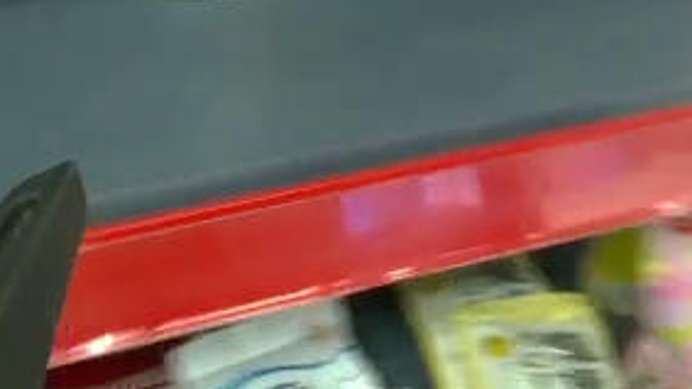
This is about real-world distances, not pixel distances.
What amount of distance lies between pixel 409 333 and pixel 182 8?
17.51 inches

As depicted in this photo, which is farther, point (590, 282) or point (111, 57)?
point (590, 282)

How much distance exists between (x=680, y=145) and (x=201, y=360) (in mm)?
438

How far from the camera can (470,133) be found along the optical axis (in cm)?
27.0

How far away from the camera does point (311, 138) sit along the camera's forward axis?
268 millimetres

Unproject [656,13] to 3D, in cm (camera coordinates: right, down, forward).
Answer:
(12.7, -7.4, 33.2)

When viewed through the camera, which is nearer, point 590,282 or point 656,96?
point 656,96

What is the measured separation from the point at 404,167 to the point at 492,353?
1.462ft

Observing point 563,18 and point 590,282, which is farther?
point 590,282

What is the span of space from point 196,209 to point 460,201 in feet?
0.287

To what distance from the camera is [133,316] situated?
0.247 m

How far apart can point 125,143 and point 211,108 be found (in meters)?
0.033

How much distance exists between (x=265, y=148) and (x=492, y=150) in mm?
76

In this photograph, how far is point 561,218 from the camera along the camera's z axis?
281mm

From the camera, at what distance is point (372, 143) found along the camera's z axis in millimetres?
264

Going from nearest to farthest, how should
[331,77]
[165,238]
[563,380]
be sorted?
[165,238] < [331,77] < [563,380]

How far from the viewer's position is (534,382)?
655 millimetres

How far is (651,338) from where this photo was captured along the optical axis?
0.642m

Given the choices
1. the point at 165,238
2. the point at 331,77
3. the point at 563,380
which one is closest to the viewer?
the point at 165,238

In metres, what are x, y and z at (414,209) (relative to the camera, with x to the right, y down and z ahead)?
(0.023, 0.005, 0.265)

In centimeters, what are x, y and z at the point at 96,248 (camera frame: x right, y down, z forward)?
(-7.5, 1.6, 23.9)

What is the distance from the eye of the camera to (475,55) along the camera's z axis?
30.9cm

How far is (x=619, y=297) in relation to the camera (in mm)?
709
